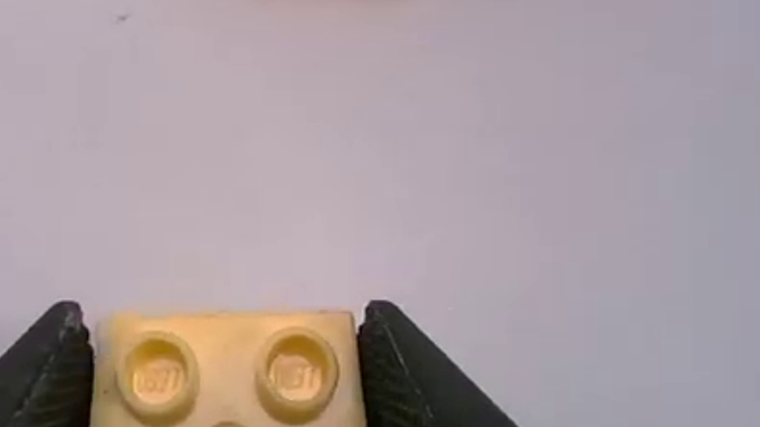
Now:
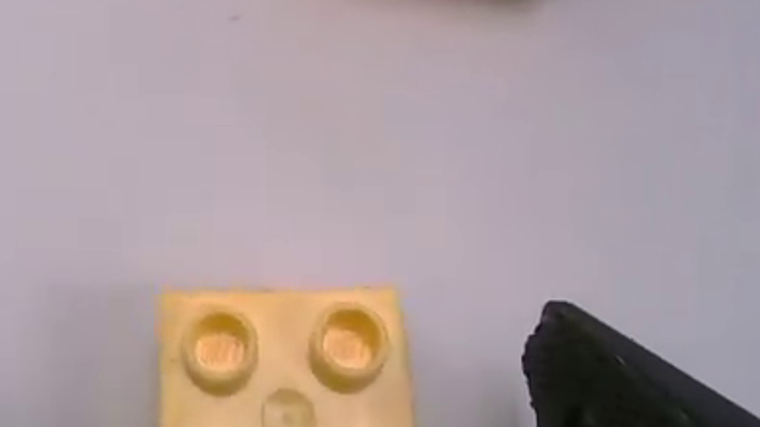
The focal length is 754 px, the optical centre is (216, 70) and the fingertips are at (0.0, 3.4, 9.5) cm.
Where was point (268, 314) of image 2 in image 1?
[211, 340]
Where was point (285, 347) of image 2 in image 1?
[229, 376]
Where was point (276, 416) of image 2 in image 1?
out of view
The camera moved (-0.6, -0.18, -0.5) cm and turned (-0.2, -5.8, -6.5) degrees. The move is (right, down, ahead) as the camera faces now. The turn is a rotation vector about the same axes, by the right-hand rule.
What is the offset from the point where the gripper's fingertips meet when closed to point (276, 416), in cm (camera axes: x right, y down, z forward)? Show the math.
Same point in image 1: out of view, so can't triangulate
Estimated depth ≈ 9.2 cm
Right of the camera = (x - centre x) × depth / focal length = (276 - 216) × 9.2 / 754 = 0.7 cm
Down from the camera = (y - centre y) × depth / focal length = (416 - 70) × 9.2 / 754 = 4.2 cm
Offset = (right, down, depth) - fingertips = (0.7, 4.2, 9.2) - (0.0, 3.4, 9.5) = (0.7, 0.8, -0.3) cm
Between the fingers? yes
